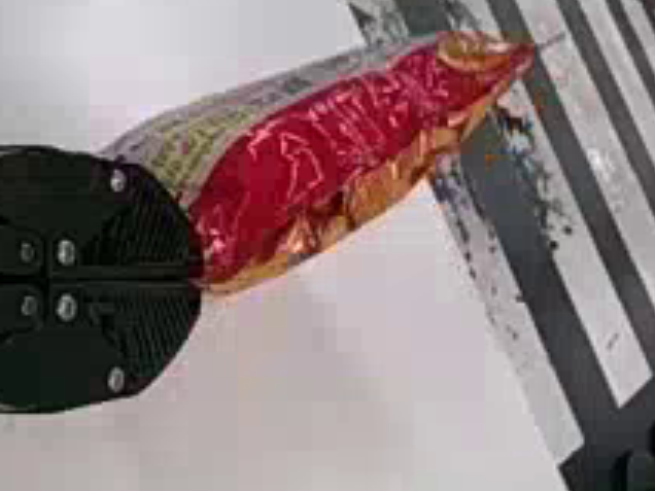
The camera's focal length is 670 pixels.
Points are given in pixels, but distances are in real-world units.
Prompt: distance from the spot at pixel (372, 313) to the spot at pixel (471, 301)?
Response: about 13.1 centimetres

Prompt: Not the pixel distance, the real one: how far is the spot at pixel (338, 319) from the spot at pixel (520, 291)?
Response: about 177.3 centimetres

Prompt: i need the depth for the spot at pixel (520, 291)
Response: about 213.7 centimetres

Prompt: What is the distance between the camera and the spot at pixel (329, 273)?
Response: about 49.2 centimetres

Prompt: please estimate depth for the spot at pixel (372, 313)
Response: about 50.4 centimetres

Prompt: Which is nearest the camera out of the spot at pixel (468, 350) and the spot at pixel (227, 440)?
Response: the spot at pixel (227, 440)

Prompt: Between the spot at pixel (338, 319) and the spot at pixel (471, 301), which is nearer the lens?
Response: the spot at pixel (338, 319)

Prompt: What is the direct line distance between the spot at pixel (227, 440) and the spot at pixel (329, 273)?
Response: about 15.1 centimetres

